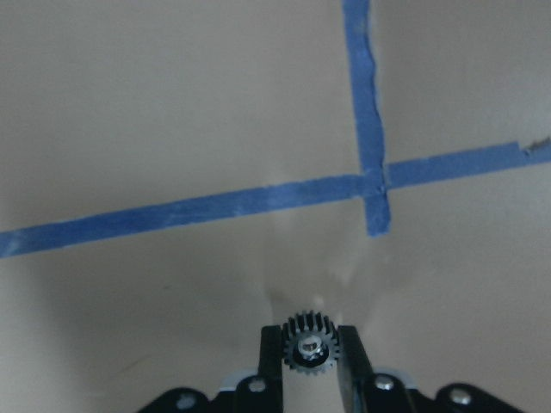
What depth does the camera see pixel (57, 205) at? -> 14.9 cm
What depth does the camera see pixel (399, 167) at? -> 15.0 cm
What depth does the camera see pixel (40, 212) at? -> 14.9 cm
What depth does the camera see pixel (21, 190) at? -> 14.7 cm
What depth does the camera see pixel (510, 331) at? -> 17.3 cm
